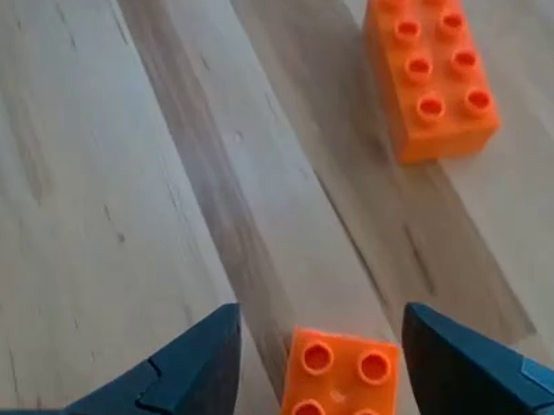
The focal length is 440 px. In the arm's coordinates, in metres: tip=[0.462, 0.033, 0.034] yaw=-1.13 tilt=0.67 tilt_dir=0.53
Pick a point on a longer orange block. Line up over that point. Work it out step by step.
Longer orange block: at (429, 71)
Going straight down, the gripper lands at: (325, 331)
Gap right in the image ≈ 0.037 m
Gap up in the image ≈ 0.085 m
Image right, in the arm's axes = (cos(yaw), sin(yaw)) = (cos(-1.13), sin(-1.13)) = (0.427, -0.904)
Image up, in the arm's axes = (-sin(yaw), cos(yaw)) = (0.904, 0.427)
Move = gap right · image right + gap up · image up = 0.037 · (0.427, -0.904) + 0.085 · (0.904, 0.427) = (0.093, 0.003) m
Goal = tip + move = (0.462, 0.033) + (0.093, 0.003) = (0.555, 0.036) m
Distance to move = √(0.093² + 0.003²) = 0.093 m
Lined up before moving (within 0.02 m)? 0.093 ≥ 0.02, so no
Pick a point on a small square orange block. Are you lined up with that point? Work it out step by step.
Small square orange block: at (338, 389)
Going straight down, the gripper lands at: (325, 331)
Gap right in the image ≈ 0.003 m
Gap up in the image ≈ -0.017 m
Image right, in the arm's axes = (cos(yaw), sin(yaw)) = (cos(-1.13), sin(-1.13)) = (0.427, -0.904)
Image up, in the arm's axes = (-sin(yaw), cos(yaw)) = (0.904, 0.427)
Move = gap right · image right + gap up · image up = 0.003 · (0.427, -0.904) + (-0.017) · (0.904, 0.427) = (-0.014, -0.010) m
Goal = tip + move = (0.462, 0.033) + (-0.014, -0.010) = (0.448, 0.023) m
Distance to move = √((-0.014)² + (-0.010)²) = 0.017 m
Lined up (within 0.02 m)? 0.017 < 0.02, so yes
